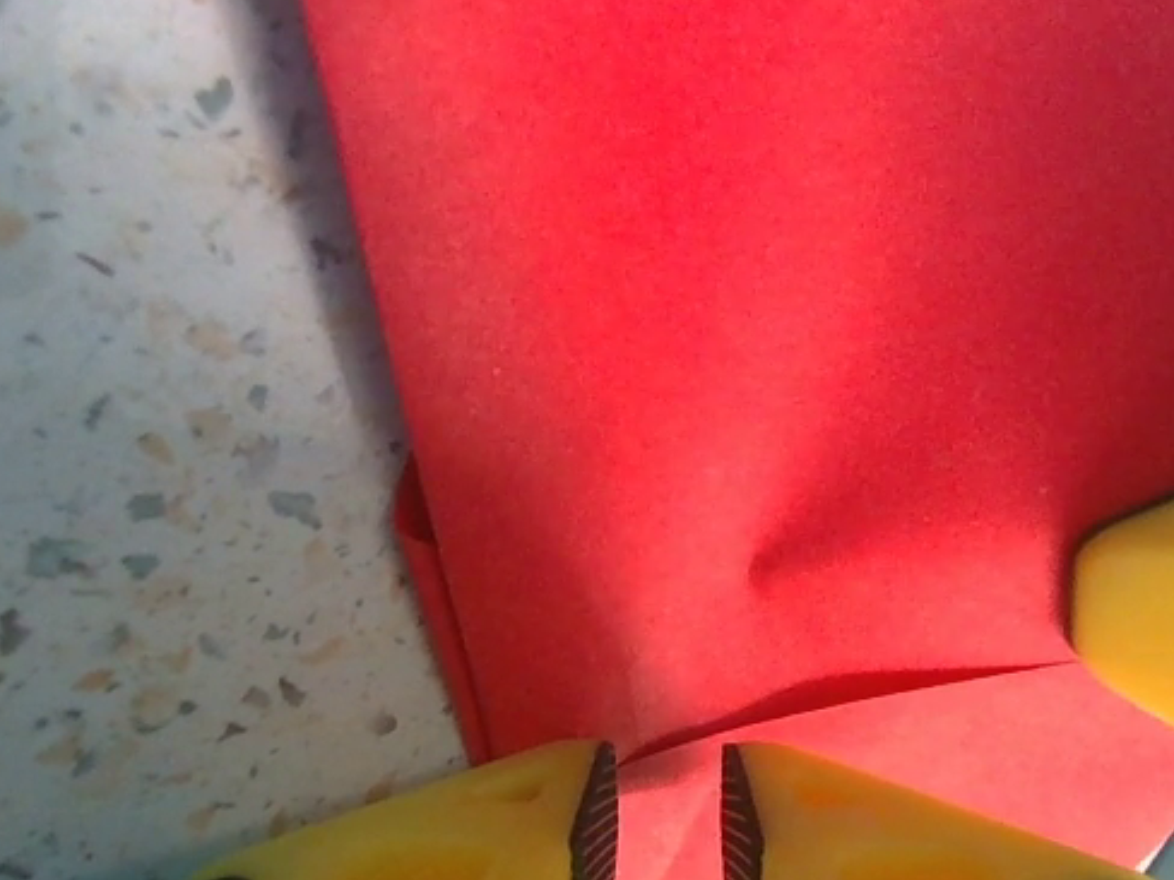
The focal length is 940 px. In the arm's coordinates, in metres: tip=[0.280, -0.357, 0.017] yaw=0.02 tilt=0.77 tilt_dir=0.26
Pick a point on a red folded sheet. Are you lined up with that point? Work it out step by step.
Red folded sheet: pixel (848, 275)
Going straight down, the gripper lands at: (660, 780)
Offset right in the picture ≈ 0.014 m
Offset up in the picture ≈ 0.050 m
Picture right, in the arm's axes = (cos(yaw), sin(yaw)) = (cos(0.02), sin(0.02)) = (1.000, 0.020)
Picture up, in the arm's axes = (-sin(yaw), cos(yaw)) = (-0.020, 1.000)
Move = offset right · picture right + offset up · picture up = 0.014 · (1.000, 0.020) + 0.050 · (-0.020, 1.000) = (0.013, 0.050) m
Target = tip + move = (0.280, -0.357) + (0.013, 0.050) = (0.293, -0.307) m
Length of the move = √(0.013² + 0.050²) = 0.052 m
Lined up (within 0.02 m)? 0.052 ≥ 0.02, so no
